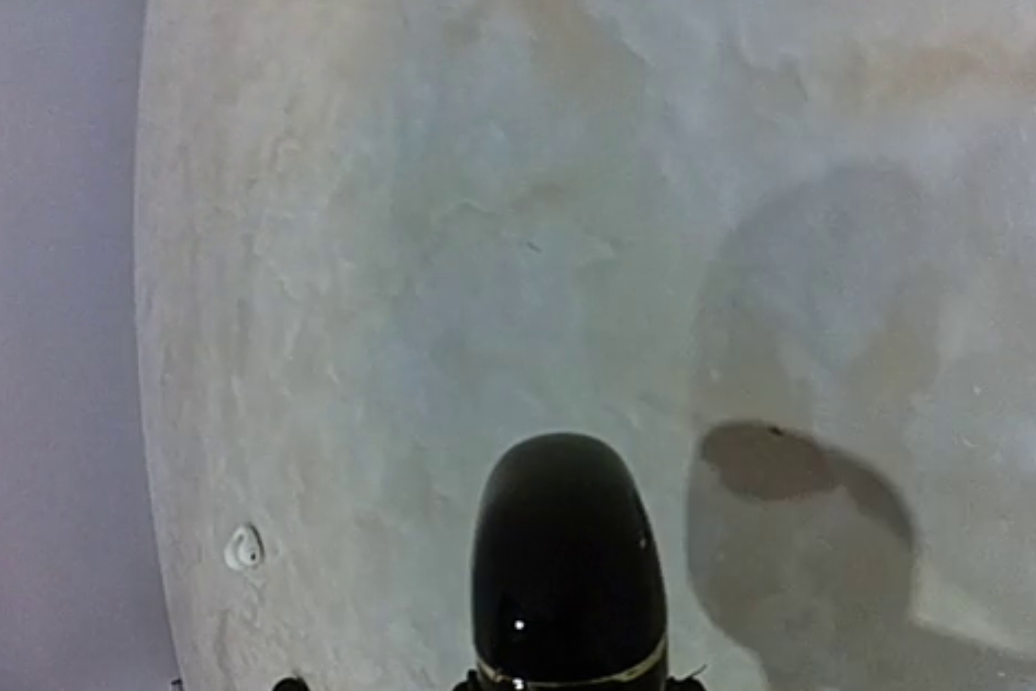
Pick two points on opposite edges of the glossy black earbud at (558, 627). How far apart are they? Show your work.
Actual span ≈ 2.2 cm
Opposite edges: (473, 631), (665, 624)
Span in pixels = √((665 − 473)² + (631 − 624)²) = 192 px
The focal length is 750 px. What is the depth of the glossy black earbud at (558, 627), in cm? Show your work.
Depth = focal length × actual span ÷ span in pixels = 750 × 2.2 ÷ 192 = 8.6 cm
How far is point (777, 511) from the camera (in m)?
0.131
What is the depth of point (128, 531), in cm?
62.9
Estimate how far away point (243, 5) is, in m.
0.341
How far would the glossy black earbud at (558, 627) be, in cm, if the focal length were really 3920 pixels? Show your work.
Depth = focal length × actual span ÷ span in pixels = 3920 × 2.2 ÷ 192 = 44.9 cm
